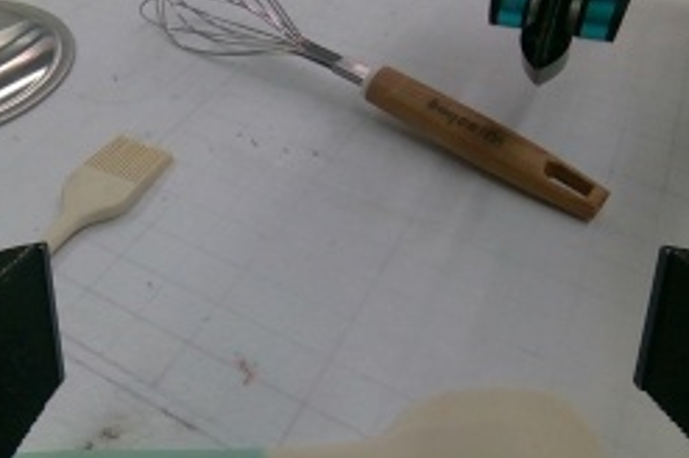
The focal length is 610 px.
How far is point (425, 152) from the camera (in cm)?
29.4
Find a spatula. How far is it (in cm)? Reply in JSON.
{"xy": [107, 185], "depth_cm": 26.5}
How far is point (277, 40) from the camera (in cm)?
35.9
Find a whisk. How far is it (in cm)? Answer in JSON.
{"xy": [216, 9], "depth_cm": 38.5}
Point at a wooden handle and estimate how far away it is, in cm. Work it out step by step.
Position in the image: (467, 132)
Opposite edges: (368, 81), (600, 204)
Apparent size = √((600 - 368)² + (204 - 81)²) = 263 px
Physical size ≈ 11.9 cm
Depth = focal length × physical size / apparent size = 610 × 11.9 / 263 = 27.6 cm
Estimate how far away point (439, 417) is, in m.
0.20
